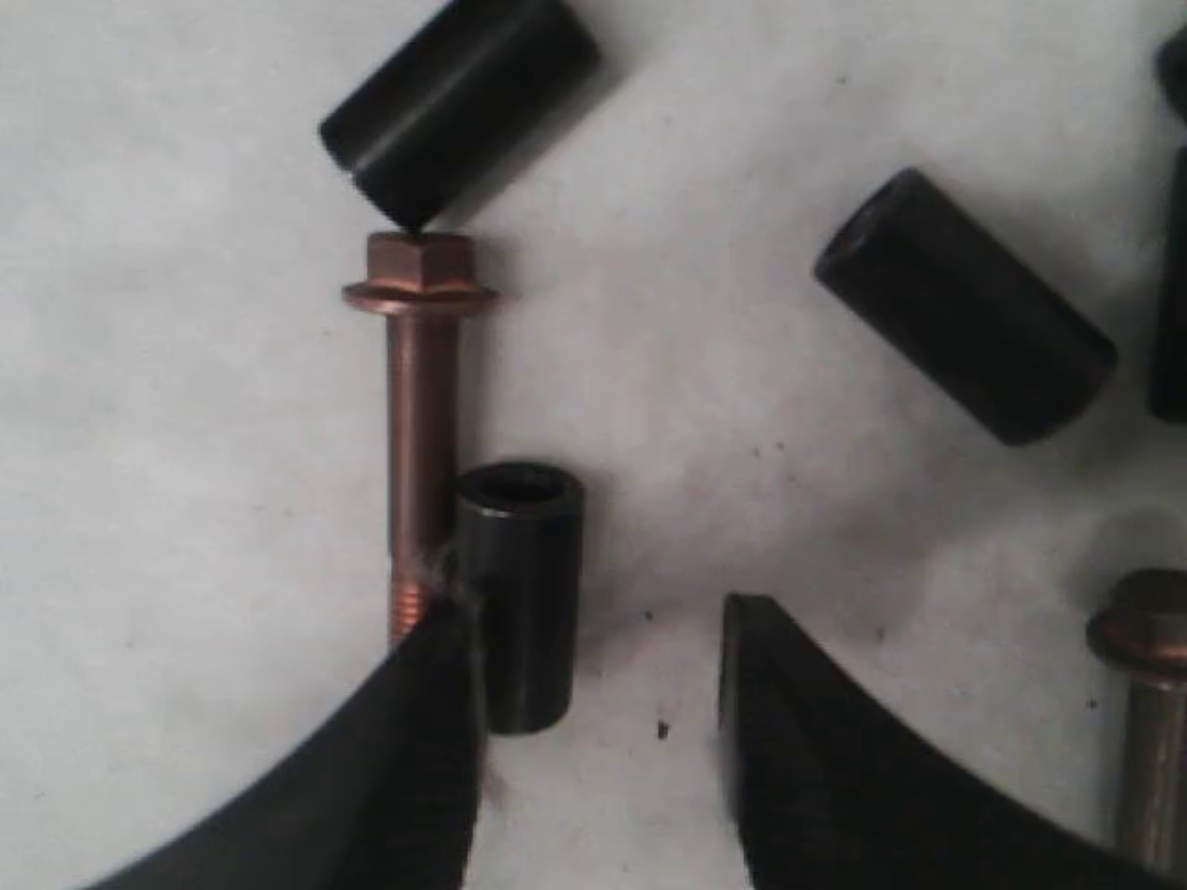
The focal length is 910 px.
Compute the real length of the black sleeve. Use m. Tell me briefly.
Approximately 0.037 m.
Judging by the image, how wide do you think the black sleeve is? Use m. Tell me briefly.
Roughly 0.014 m.
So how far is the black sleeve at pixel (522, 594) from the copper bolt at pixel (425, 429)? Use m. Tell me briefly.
They're about 0.026 m apart.
